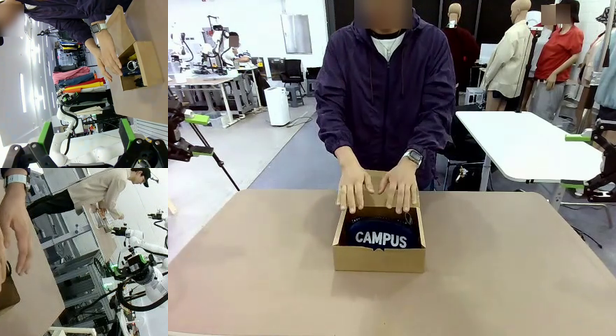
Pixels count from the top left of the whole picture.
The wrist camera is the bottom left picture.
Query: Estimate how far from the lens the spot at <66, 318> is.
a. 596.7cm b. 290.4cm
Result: b. 290.4cm
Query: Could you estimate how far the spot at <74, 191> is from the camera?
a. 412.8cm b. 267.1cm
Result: b. 267.1cm
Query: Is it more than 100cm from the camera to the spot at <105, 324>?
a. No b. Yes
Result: b. Yes
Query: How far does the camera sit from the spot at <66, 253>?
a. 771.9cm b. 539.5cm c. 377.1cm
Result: c. 377.1cm
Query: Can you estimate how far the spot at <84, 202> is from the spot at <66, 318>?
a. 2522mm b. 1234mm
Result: b. 1234mm
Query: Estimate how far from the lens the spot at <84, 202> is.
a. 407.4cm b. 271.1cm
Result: b. 271.1cm
